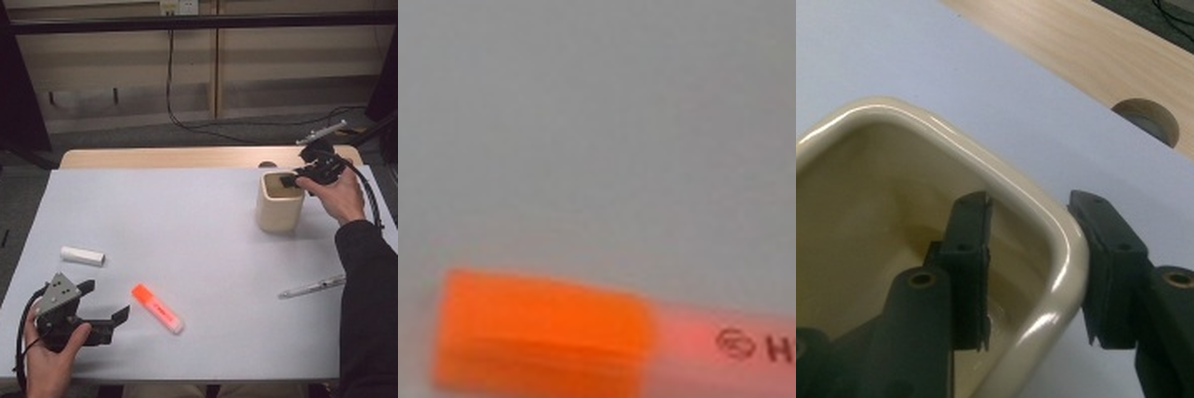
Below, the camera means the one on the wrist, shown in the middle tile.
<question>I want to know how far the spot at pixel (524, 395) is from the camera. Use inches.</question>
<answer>6.7 in</answer>
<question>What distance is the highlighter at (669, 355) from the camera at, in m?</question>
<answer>0.169 m</answer>
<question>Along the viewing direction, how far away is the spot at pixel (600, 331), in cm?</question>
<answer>16.8 cm</answer>
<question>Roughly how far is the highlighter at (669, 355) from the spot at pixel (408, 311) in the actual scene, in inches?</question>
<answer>2.1 in</answer>
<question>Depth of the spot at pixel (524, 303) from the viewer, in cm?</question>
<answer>16.9 cm</answer>
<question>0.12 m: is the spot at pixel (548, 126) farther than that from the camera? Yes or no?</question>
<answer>Yes</answer>
